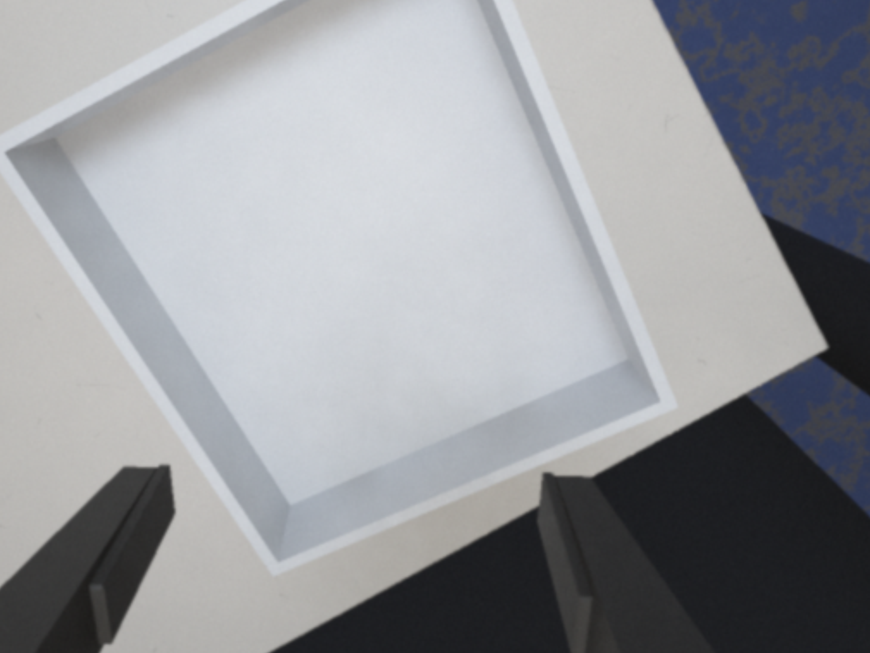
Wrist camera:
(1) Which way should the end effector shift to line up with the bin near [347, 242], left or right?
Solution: left
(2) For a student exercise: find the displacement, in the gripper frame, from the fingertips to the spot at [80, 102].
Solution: left 0.150 m, up 0.057 m, forward 0.231 m
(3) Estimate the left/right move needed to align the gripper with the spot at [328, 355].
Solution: left 0.041 m
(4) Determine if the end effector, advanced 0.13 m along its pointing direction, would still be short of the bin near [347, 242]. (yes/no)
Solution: yes
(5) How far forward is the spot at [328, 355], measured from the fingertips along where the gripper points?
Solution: 0.289 m
